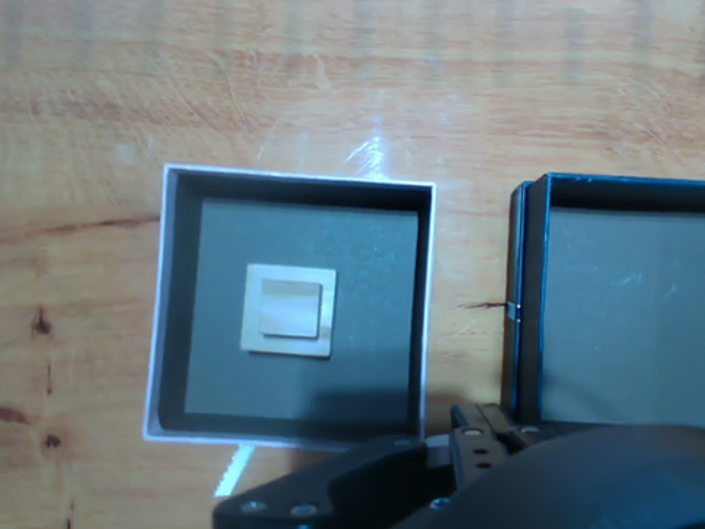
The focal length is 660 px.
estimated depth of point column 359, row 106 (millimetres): 432
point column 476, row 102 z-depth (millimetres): 432
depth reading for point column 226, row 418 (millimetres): 404
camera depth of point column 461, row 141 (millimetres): 431
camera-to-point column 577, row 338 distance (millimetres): 420
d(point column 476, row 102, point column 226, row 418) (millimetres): 255
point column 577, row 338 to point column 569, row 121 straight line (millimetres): 141
